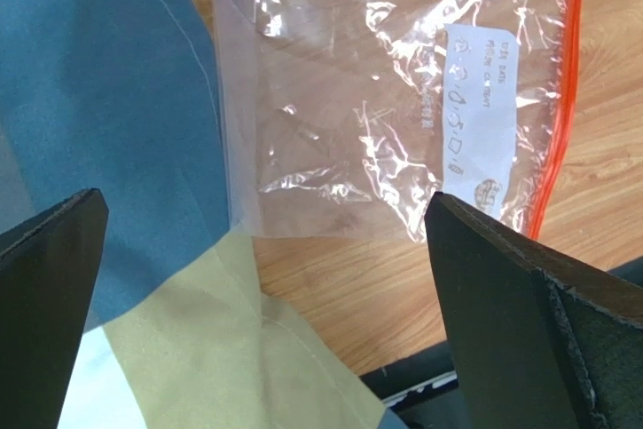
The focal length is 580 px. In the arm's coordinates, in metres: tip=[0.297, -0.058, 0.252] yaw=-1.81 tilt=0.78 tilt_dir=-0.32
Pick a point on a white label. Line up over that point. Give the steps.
White label: at (479, 79)
Spot straight below the gripper: (240, 128)
Offset right in the picture ≈ 0.167 m
Offset up in the picture ≈ 0.033 m
Picture right, in the arm's axes = (cos(yaw), sin(yaw)) = (cos(-1.81), sin(-1.81)) = (-0.237, -0.972)
Picture up, in the arm's axes = (-sin(yaw), cos(yaw)) = (0.972, -0.237)
Move = offset right × picture right + offset up × picture up = 0.167 × (-0.237, -0.972) + 0.033 × (0.972, -0.237) = (-0.008, -0.170) m
Target = tip + move = (0.297, -0.058) + (-0.008, -0.170) = (0.289, -0.228) m
Length of the move = √((-0.008)² + (-0.170)²) = 0.170 m
Lined up before the move (within 0.02 m)? 0.170 ≥ 0.02, so no
